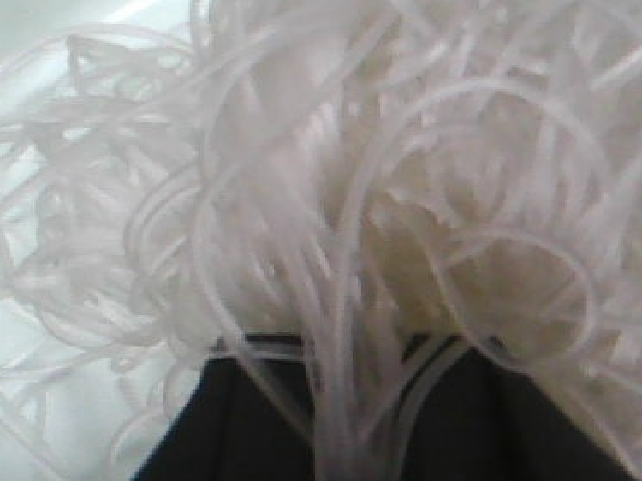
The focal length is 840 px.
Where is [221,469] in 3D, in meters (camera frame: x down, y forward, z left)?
(0.023, 0.087, 0.010)

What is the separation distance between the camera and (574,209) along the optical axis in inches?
4.53

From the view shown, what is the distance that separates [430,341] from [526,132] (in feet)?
0.106

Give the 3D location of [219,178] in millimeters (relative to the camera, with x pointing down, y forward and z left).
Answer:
(-8, 115, 14)

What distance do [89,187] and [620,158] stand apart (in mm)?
104

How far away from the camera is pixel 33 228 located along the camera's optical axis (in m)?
0.175

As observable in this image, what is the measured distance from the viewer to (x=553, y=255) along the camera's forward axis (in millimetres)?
113

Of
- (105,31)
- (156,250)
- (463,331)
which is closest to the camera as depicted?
(463,331)

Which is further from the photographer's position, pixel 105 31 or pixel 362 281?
pixel 105 31

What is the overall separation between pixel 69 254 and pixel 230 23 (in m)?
0.067

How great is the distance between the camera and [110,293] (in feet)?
0.545

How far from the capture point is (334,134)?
112mm

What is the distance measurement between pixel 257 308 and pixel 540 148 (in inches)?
1.74

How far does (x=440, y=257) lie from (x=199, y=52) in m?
0.087

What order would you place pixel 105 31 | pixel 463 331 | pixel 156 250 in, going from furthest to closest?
1. pixel 105 31
2. pixel 156 250
3. pixel 463 331

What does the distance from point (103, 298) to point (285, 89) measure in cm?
7.1

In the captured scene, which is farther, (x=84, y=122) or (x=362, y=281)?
(x=84, y=122)

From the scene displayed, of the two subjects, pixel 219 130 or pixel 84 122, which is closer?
pixel 219 130

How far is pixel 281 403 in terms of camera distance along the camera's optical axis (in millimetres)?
97

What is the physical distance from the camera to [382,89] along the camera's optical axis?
0.371 feet

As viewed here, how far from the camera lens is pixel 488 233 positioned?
0.109 meters

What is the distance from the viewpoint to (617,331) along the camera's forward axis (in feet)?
0.383

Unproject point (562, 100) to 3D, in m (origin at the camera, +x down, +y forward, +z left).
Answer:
(-0.020, 0.117, -0.034)
